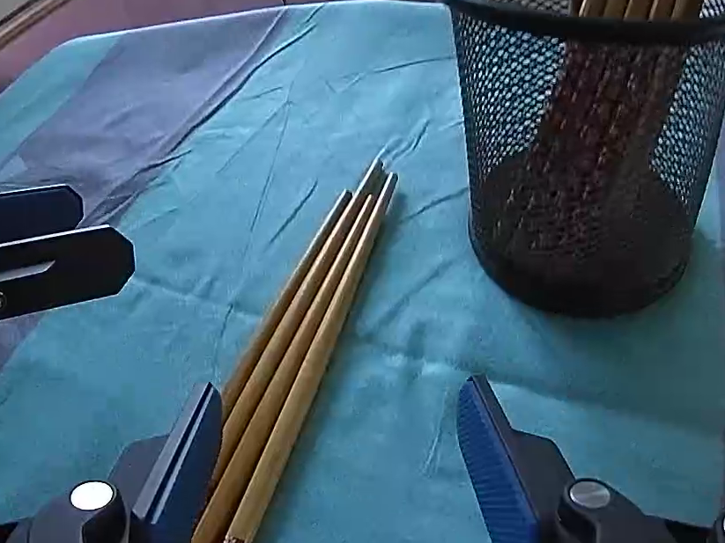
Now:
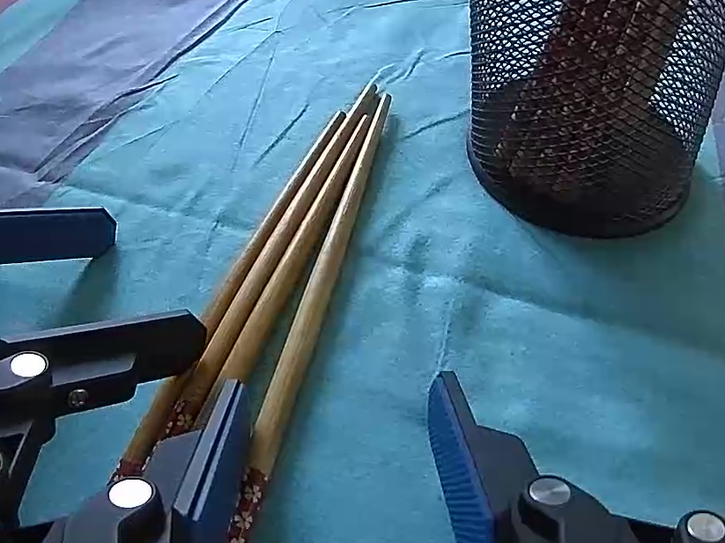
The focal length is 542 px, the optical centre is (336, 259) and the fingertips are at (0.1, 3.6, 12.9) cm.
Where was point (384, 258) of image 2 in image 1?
[383, 345]
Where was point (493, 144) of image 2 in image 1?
[491, 226]
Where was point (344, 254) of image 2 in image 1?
[339, 334]
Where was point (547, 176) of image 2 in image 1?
[542, 260]
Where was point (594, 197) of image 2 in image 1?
[587, 278]
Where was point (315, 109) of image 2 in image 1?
[323, 189]
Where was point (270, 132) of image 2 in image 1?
[279, 214]
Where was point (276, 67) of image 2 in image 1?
[286, 143]
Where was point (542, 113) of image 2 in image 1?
[536, 197]
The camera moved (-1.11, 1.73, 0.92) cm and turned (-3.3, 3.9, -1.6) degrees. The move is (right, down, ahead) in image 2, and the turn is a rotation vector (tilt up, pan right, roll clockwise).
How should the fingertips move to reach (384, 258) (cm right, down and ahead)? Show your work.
Same point in image 1: (383, 345)
Lens distortion: small
Corrected for the turn = (383, 345) rotated by (3.3, -3.9, 1.6) degrees = (344, 314)
Shift in y = 314 - 258 = 56 px
Pixels from centre = 314 - 259 = 55 px
Depth = (focal length * move down - pixels from centre * move ahead) / shift = (542 * 1.73 - 55 * 0.92) / 56 = (937.66 - 50.6) / 56 = 887.06 / 56 = 15.8 cm
Right of the camera = (x - centre x) * depth / focal length = (384 - 336) * 15.8 / 542 = 1.4 cm
Down from the camera = (y - centre y) * depth / focal length = (258 - 259) * 15.8 / 542 = 0.0 cm
Offset = (right, down, depth) - fingertips = (1.4, 0.0, 15.8) - (0.1, 3.6, 12.9) = (1.3, -3.6, 2.9) cm
Is that point where the fingertips would close? no
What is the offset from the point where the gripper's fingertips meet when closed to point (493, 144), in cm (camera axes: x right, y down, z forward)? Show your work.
Same point in image 1: (491, 226)
Lens distortion: too large to triangulate
Depth ~ 15.8 cm
Right of the camera ~ 4.8 cm
Down from the camera ~ -3.5 cm
Offset = (right, down, depth) - fingertips = (4.8, -3.5, 15.8) - (0.1, 3.6, 12.9) = (4.7, -7.1, 2.9) cm
Is that point where the fingertips would close? no
